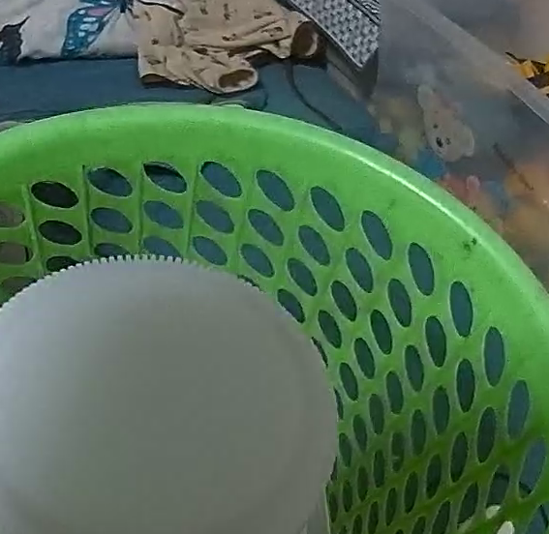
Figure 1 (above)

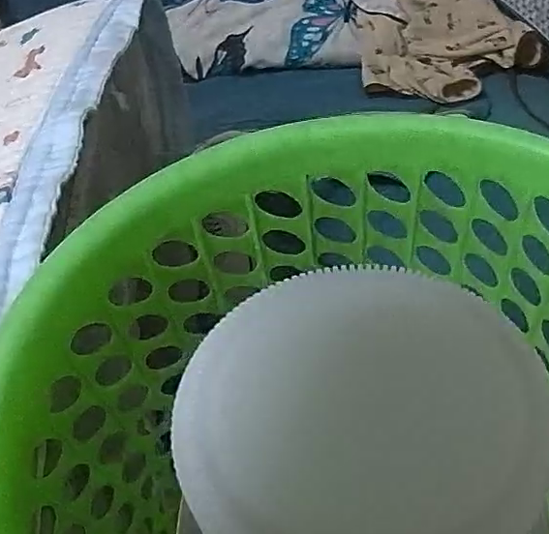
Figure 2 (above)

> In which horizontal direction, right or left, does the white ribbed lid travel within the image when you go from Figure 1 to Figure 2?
Right
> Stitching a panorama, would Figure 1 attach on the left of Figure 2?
No
